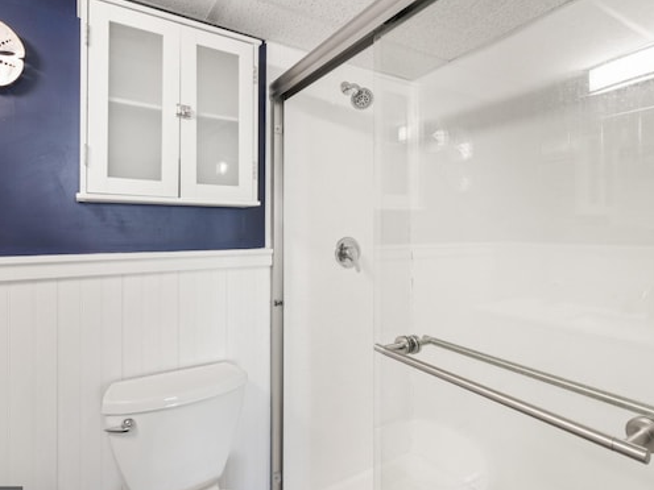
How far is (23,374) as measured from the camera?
4.29 feet

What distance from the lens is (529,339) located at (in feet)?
2.69

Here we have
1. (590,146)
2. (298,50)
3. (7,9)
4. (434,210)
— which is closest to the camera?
(590,146)

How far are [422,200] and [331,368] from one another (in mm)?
774

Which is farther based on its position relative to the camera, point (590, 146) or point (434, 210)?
point (434, 210)

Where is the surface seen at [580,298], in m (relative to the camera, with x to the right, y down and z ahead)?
(0.51, 0.11, 0.72)

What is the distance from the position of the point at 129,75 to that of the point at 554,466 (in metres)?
1.71

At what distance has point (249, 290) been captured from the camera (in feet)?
5.53

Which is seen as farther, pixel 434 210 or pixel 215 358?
pixel 215 358

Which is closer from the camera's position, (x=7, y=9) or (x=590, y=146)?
(x=590, y=146)

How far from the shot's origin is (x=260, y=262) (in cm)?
169

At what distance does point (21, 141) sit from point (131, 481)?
115cm

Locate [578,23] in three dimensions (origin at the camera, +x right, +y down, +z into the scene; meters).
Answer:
(0.51, -0.45, 0.71)

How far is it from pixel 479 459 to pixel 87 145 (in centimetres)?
151

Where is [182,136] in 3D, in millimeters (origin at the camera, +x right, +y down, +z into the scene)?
(-533, -408, 1435)

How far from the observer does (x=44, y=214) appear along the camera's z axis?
4.35ft

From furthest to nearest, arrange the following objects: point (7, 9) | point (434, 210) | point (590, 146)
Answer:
point (7, 9)
point (434, 210)
point (590, 146)

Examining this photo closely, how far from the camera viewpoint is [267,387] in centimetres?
172

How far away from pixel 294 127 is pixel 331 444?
1285 millimetres

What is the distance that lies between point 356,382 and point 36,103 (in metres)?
1.43

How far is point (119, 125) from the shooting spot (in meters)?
1.36

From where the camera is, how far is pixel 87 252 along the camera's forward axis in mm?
1392

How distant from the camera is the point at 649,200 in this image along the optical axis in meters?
0.61
